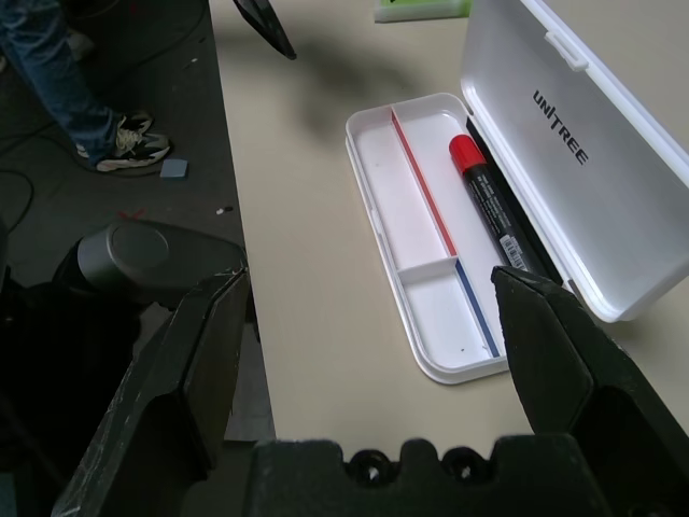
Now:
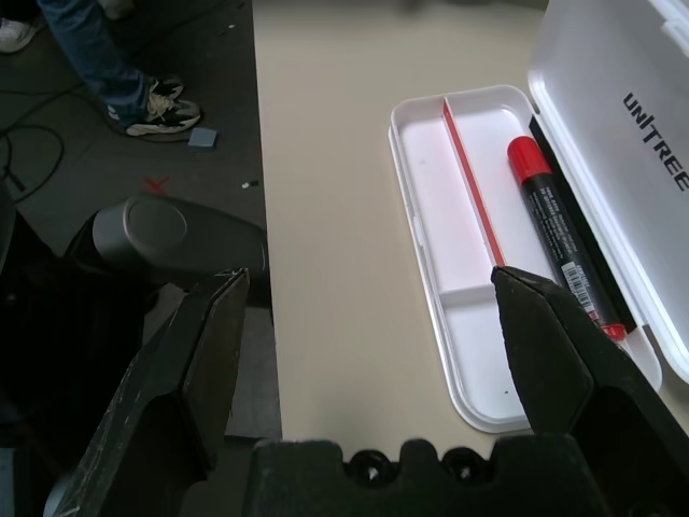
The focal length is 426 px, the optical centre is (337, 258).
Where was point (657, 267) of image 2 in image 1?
[573, 230]
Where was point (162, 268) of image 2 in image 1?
[146, 287]
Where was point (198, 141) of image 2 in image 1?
[170, 172]
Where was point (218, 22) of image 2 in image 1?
[180, 56]
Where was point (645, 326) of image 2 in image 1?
[570, 281]
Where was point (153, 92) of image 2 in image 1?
[121, 127]
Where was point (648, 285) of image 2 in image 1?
[569, 247]
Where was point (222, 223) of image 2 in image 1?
[201, 241]
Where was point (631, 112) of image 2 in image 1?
[539, 106]
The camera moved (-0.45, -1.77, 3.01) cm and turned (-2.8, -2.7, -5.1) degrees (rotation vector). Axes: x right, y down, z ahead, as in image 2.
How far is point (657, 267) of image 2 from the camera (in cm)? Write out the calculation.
Same point in image 1: (573, 230)
Lens distortion: small
With the camera's turn undone = (573, 230) rotated by (2.8, 2.7, 5.1) degrees = (603, 231)
Shift in x = 603 - 657 = -54 px
Pixels from centre = 603 - 337 = 266 px
Depth = (focal length * move right - pixels from centre * move ahead) / shift = (426 * (-0.45) - 266 * 3.01) / (-54) = (-191.7 - 800.66) / (-54) = -992.36 / (-54) = 18.4 cm
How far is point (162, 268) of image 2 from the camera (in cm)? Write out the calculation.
Same point in image 1: (146, 287)
Lens distortion: small
With the camera's turn undone = (146, 287) rotated by (2.8, 2.7, 5.1) degrees = (169, 250)
Shift in y = 250 - 268 = -18 px
Pixels from centre = 250 - 258 = -8 px
Depth = (focal length * move down - pixels from centre * move ahead) / shift = (426 * (-1.77) - (-8) * 3.01) / (-18) = (-754.02 - (-24.08)) / (-18) = -729.94 / (-18) = 40.6 cm
